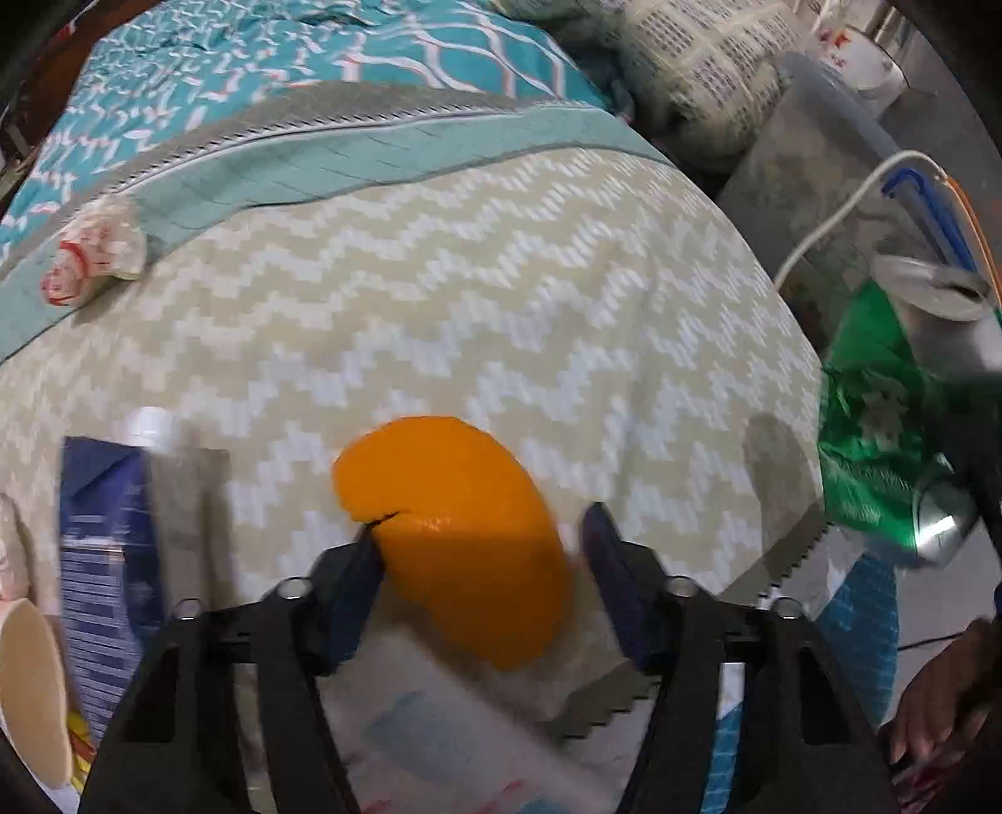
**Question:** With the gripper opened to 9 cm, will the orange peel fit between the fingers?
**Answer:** Yes.

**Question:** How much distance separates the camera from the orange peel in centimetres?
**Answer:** 10.8

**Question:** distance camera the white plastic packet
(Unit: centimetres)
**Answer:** 10.1

